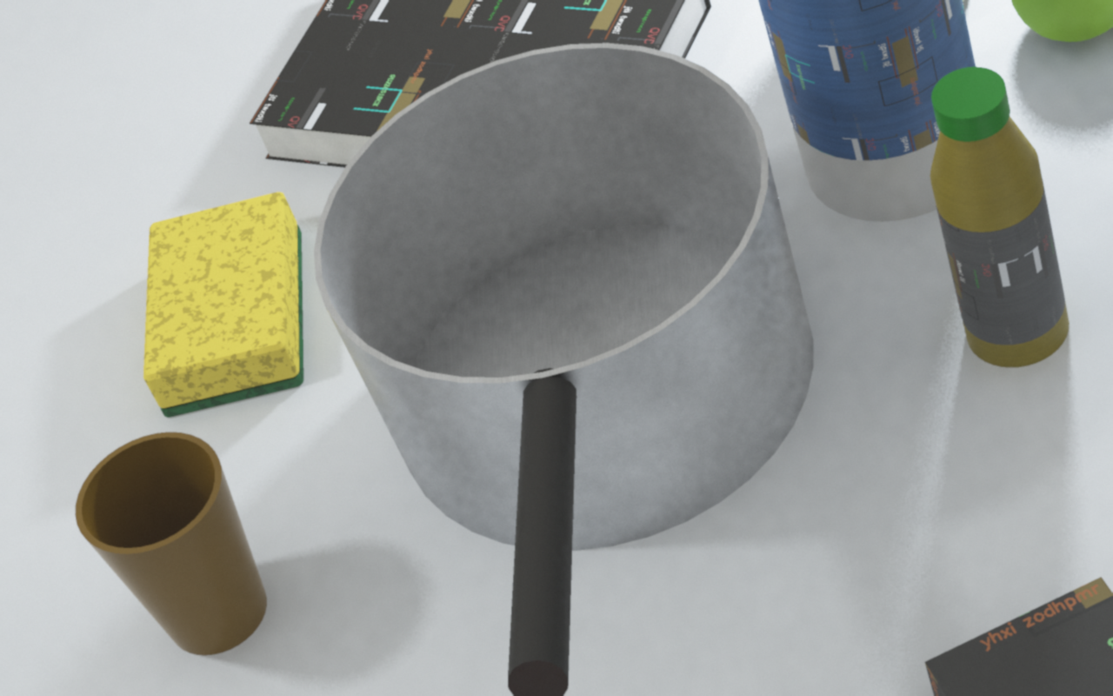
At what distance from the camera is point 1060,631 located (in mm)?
1077

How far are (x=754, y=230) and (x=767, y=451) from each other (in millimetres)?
113

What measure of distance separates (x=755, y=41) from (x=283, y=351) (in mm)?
291

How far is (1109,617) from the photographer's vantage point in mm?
1075

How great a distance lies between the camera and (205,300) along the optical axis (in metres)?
1.328

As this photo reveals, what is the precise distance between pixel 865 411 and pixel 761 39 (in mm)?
258

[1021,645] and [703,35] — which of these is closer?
[1021,645]

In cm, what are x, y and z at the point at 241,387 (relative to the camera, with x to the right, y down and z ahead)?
(-14.8, 1.9, 131.2)

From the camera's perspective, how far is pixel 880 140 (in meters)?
1.250

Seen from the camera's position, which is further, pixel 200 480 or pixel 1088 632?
pixel 200 480

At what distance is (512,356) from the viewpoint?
4.222 ft

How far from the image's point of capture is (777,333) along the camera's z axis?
1185mm

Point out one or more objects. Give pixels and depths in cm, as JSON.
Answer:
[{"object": "pot", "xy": [562, 270], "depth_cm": 131.6}, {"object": "sponge", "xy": [223, 305], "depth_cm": 132.2}]

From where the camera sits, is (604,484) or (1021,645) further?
(604,484)

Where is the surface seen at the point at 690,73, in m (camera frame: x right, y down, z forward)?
(0.059, -0.120, 1.223)

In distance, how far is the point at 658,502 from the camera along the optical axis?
46.67 inches

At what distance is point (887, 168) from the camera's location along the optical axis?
1263mm

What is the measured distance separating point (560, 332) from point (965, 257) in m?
0.211
